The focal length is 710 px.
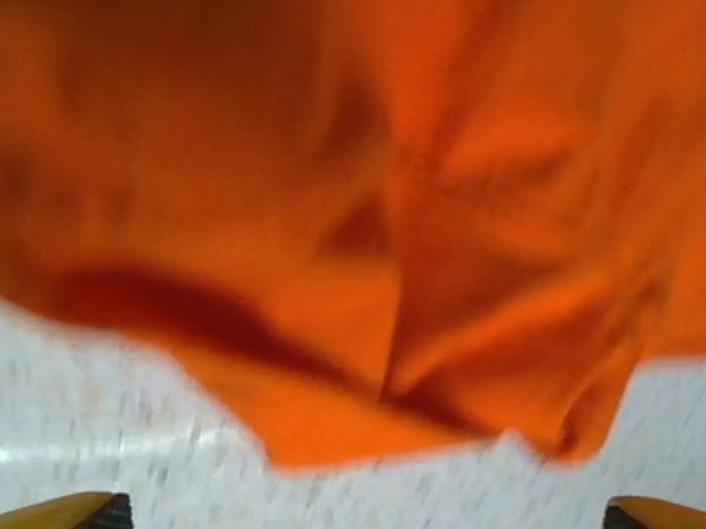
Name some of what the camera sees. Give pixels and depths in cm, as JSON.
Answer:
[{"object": "orange folds", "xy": [391, 197], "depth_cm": 14.6}]

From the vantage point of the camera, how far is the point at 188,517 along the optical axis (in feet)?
0.631

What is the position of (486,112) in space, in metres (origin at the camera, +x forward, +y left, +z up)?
(0.148, -0.028, 0.032)

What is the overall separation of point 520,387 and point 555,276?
0.030m

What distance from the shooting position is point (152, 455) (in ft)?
0.571

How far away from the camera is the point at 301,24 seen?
0.127 metres

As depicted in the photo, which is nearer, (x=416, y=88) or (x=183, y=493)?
(x=416, y=88)

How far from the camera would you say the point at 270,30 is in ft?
0.411

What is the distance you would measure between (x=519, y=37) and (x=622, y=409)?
0.164 m

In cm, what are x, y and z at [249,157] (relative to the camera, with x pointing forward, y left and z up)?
(12.5, 1.8, 1.9)

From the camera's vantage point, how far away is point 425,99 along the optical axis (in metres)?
0.143

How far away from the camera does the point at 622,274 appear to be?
0.631 feet

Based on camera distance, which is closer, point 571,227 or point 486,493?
point 571,227

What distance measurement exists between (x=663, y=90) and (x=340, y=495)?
143mm

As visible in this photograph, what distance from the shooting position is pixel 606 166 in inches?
6.71

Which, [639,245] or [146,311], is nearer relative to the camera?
[146,311]

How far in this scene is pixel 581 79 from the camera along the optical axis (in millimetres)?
153
